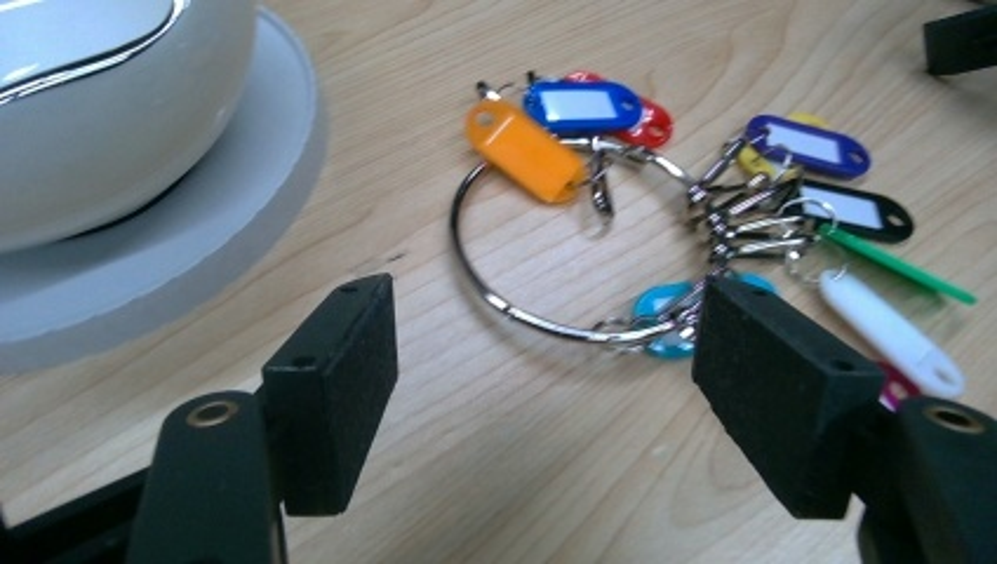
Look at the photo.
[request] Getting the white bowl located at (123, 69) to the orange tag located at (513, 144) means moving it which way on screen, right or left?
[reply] right
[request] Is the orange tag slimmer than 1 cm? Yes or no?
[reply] no
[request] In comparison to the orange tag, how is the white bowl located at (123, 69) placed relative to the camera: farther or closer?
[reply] closer
